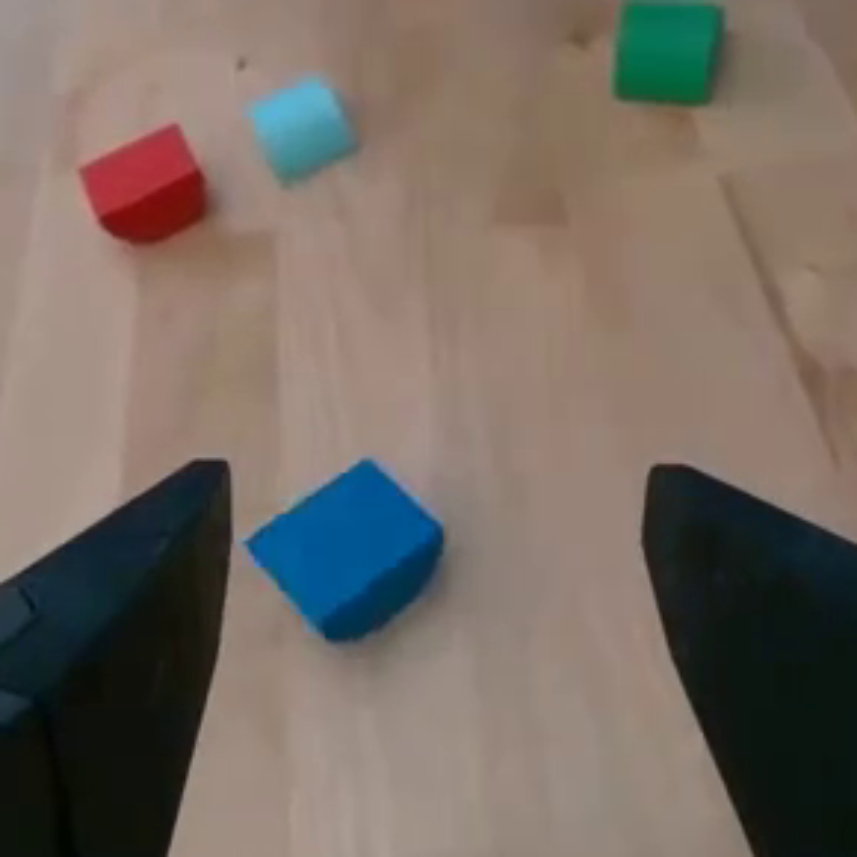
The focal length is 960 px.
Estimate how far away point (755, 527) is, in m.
0.086
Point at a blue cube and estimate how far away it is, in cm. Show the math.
Location: (344, 551)
Opposite edges: (294, 601), (410, 500)
Size in the image = sqrt((410 - 294)^2 + (601 - 500)^2) = 154 px
Actual size: about 3.6 cm
Distance from the camera = focal length * actual size / size in the image = 960 * 3.6 / 154 = 22.4 cm
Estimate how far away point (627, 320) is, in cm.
27.0
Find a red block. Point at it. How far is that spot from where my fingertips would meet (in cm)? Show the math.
Where the fingertips would meet: at (444, 519), depth: about 11.0 cm
Red block: at (143, 178), depth: about 32.1 cm
Forward = object depth - fingertip depth = 32.1 - 11.0 = 21.1 cm
Right of the fingertips: about -8.1 cm
Down from the fingertips: about -7.7 cm
Total distance = sqrt(forward^2 + right^2 + down^2) = sqrt(21.1^2 + (-8.1)^2 + (-7.7)^2) = 23.9 cm
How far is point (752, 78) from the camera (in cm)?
31.2
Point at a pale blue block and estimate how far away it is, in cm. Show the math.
Location: (299, 119)
Opposite edges: (265, 147), (342, 109)
Size in the image = sqrt((342 - 265)^2 + (147 - 109)^2) = 86 px
Actual size: about 2.9 cm
Distance from the camera = focal length * actual size / size in the image = 960 * 2.9 / 86 = 32.4 cm
